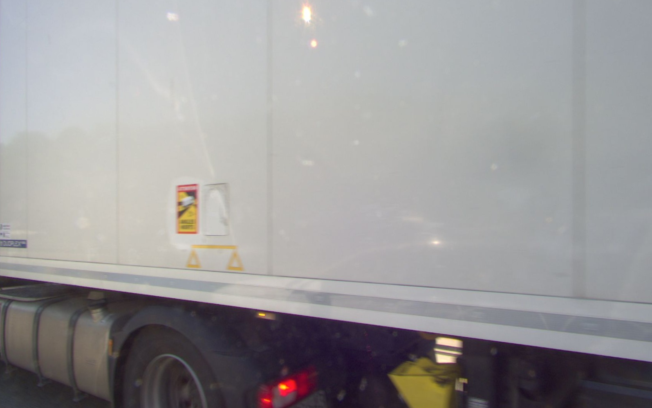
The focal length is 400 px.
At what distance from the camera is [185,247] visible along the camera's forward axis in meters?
2.10

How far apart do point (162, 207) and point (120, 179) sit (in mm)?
413

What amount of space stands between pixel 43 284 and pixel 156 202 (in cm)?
173

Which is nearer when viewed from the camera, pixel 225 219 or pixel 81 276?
pixel 225 219

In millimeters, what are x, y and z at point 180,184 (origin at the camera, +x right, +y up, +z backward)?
(-764, 94, -2157)

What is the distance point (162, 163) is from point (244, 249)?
737 millimetres

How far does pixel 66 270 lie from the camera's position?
2763 millimetres

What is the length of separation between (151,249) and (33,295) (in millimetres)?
1968

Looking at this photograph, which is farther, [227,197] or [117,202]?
[117,202]

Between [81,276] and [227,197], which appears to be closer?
[227,197]

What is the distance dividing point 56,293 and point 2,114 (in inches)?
60.5

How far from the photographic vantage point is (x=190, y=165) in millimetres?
2129

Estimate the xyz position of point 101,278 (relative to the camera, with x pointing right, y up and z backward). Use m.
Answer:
(-1.31, -0.42, -2.40)

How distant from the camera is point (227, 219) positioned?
196cm

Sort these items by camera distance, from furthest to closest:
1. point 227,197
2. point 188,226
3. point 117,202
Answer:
point 117,202 > point 188,226 > point 227,197

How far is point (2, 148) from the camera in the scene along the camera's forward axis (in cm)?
358

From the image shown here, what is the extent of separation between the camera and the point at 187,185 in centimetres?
212

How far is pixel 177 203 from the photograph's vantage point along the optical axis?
2.17 meters

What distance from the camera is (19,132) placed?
10.6ft

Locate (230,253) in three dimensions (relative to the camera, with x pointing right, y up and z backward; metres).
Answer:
(-0.46, -0.23, -1.94)

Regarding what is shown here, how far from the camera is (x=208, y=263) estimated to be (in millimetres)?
2007

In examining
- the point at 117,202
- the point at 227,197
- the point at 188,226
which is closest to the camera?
the point at 227,197

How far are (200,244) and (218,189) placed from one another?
0.28 m
